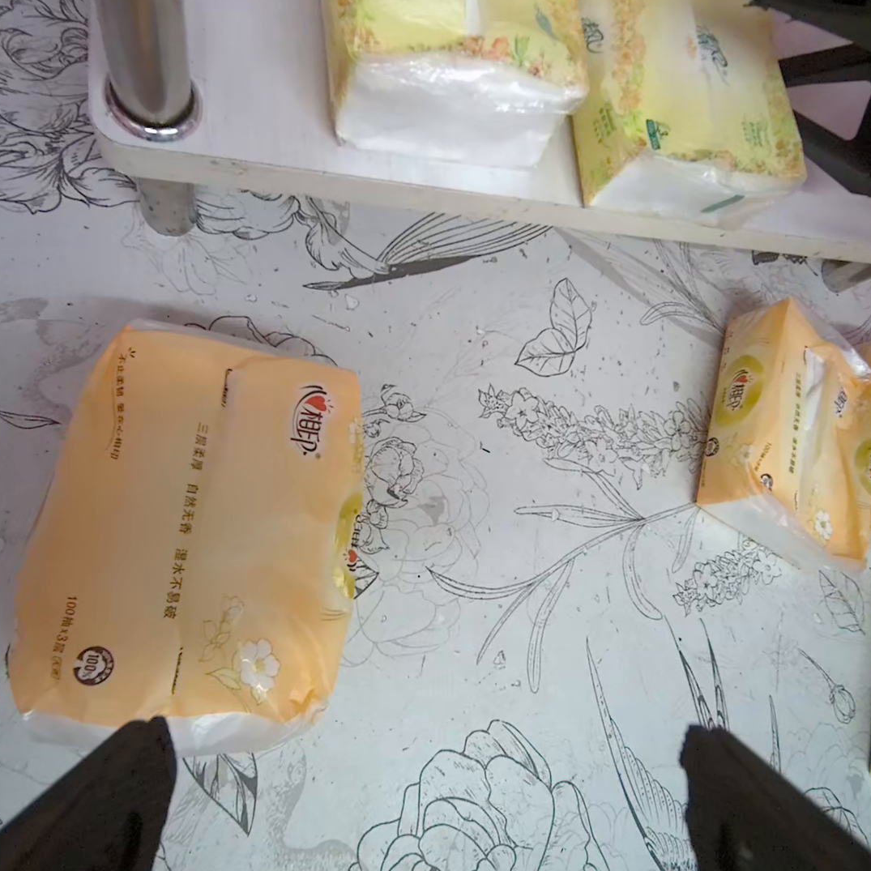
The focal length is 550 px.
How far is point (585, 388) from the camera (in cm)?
31.2
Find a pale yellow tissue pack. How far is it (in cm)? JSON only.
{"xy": [187, 579], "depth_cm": 18.2}
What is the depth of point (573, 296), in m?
0.322
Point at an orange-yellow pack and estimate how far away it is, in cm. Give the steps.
Pixel: (792, 420)
Edges: (777, 552), (815, 321)
Span in pixels = √((815 - 777)² + (552 - 321)²) = 234 px
Actual span ≈ 13.8 cm
Distance from the camera = focal length · actual span / span in pixels = 550 · 13.8 / 234 = 32.4 cm
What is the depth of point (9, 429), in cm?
21.3
